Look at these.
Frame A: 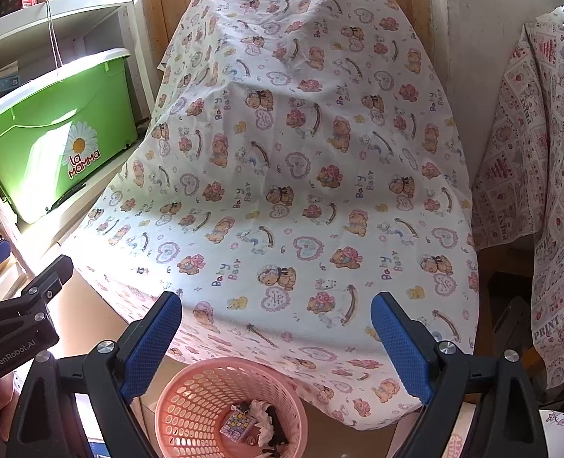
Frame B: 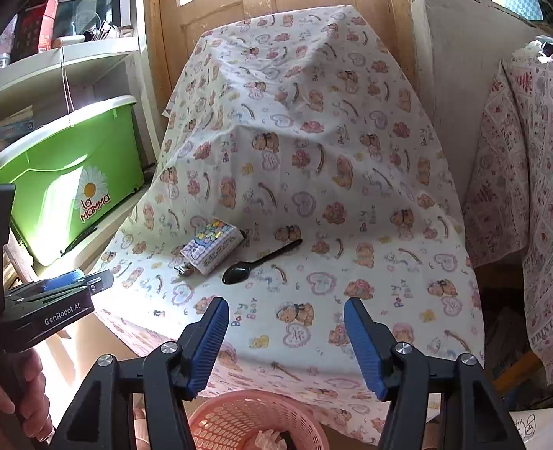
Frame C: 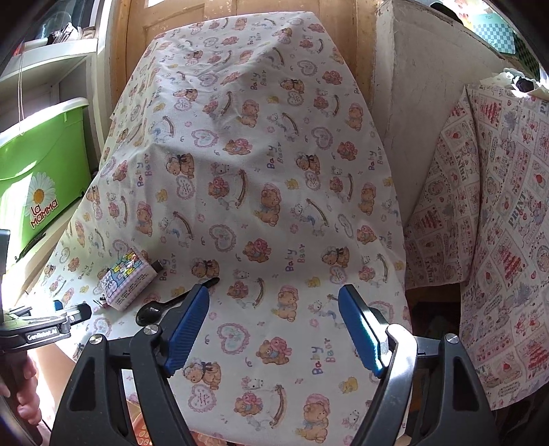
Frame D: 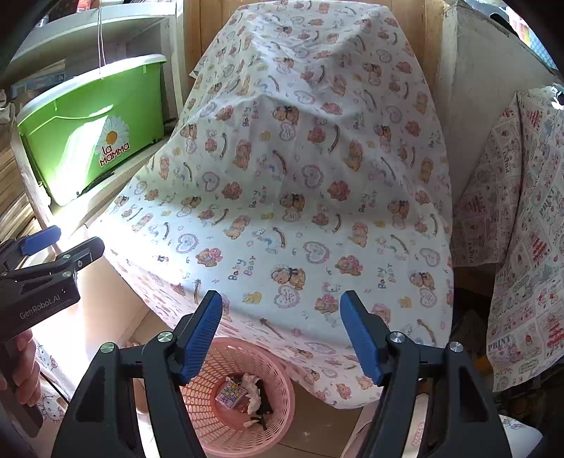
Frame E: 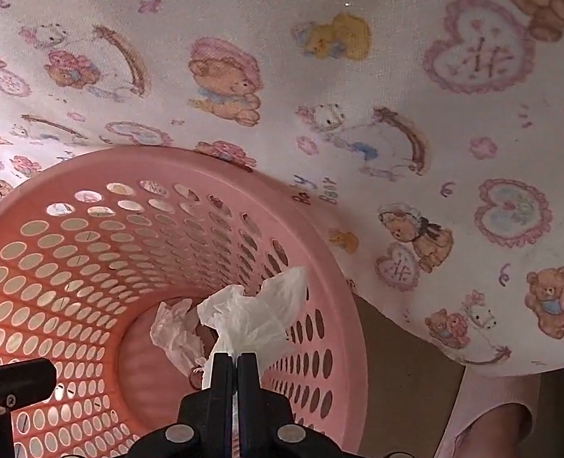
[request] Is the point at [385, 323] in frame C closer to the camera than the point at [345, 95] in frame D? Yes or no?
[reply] Yes
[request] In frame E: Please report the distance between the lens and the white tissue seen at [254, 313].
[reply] 13.4 cm
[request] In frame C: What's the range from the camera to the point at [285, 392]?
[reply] 14.5 cm
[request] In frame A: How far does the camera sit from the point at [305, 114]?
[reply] 29.1 cm
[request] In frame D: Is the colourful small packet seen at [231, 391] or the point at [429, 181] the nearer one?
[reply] The point at [429, 181]
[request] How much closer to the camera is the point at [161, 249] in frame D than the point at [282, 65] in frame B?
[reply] 9.8 cm
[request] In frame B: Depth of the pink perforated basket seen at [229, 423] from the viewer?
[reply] 34.9 cm
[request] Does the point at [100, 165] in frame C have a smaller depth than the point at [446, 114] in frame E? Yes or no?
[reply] No
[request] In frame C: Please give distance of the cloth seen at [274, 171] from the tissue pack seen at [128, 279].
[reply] 21.6 cm
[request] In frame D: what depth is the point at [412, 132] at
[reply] 30.4 cm
